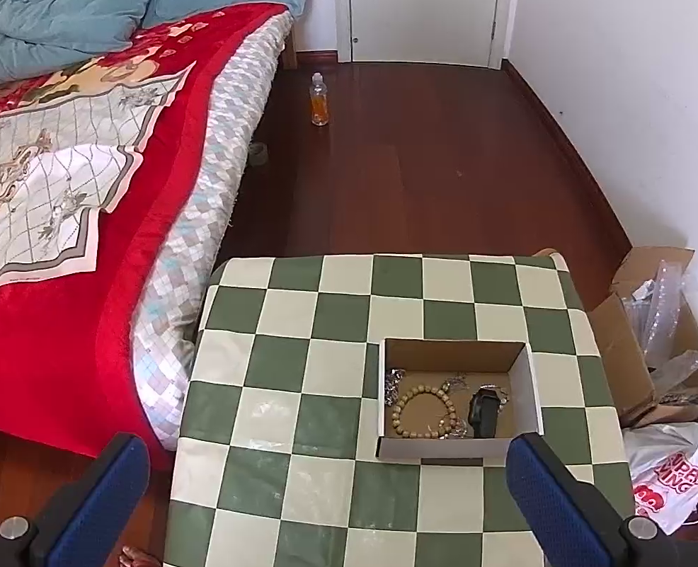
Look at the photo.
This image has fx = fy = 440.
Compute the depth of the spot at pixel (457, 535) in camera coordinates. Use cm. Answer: Approximately 40 cm.
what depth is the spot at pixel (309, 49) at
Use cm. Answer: The camera is 213 cm from the spot at pixel (309, 49).
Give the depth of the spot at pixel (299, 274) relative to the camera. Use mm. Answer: Somewhere near 634 mm.
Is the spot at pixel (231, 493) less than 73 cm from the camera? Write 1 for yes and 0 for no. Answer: 1
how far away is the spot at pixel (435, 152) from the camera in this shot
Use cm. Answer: It's about 160 cm away.
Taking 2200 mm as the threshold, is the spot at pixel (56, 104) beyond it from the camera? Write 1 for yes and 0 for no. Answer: 0
